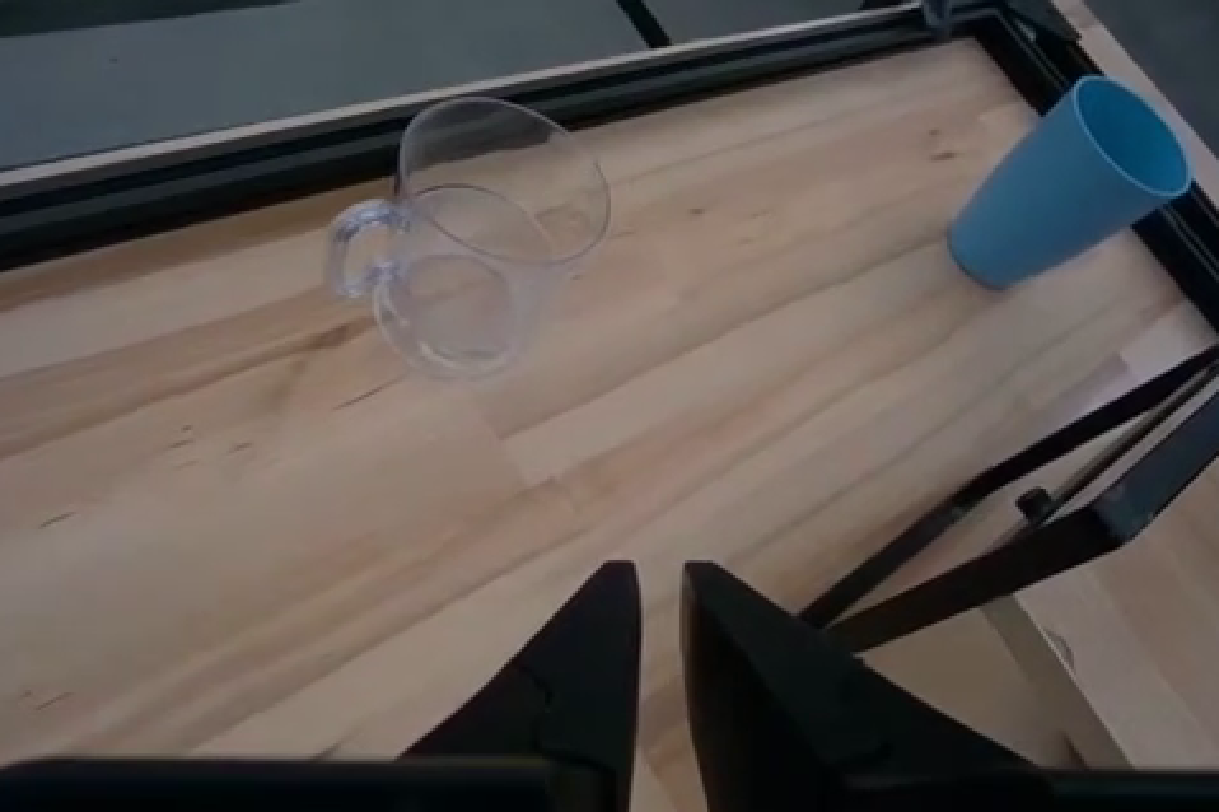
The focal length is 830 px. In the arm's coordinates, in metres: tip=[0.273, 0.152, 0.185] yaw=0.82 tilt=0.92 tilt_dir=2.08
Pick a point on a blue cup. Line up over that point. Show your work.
Blue cup: pixel (1067, 176)
Where the gripper would land: (406, 796)
Error right in the picture ≈ 0.289 m
Error up in the picture ≈ 0.297 m
Picture right, in the arm's axes = (cos(yaw), sin(yaw)) = (cos(0.82), sin(0.82)) = (0.682, 0.731)
Picture up, in the arm's axes = (-sin(yaw), cos(yaw)) = (-0.731, 0.682)
Move = error right × picture right + error up × picture up = 0.289 × (0.682, 0.731) + 0.297 × (-0.731, 0.682) = (-0.020, 0.414) m
Goal = tip + move = (0.273, 0.152) + (-0.020, 0.414) = (0.253, 0.566) m
Length of the move = √((-0.020)² + 0.414²) = 0.414 m
Lined up before moving (within 0.02 m)? 0.414 ≥ 0.02, so no
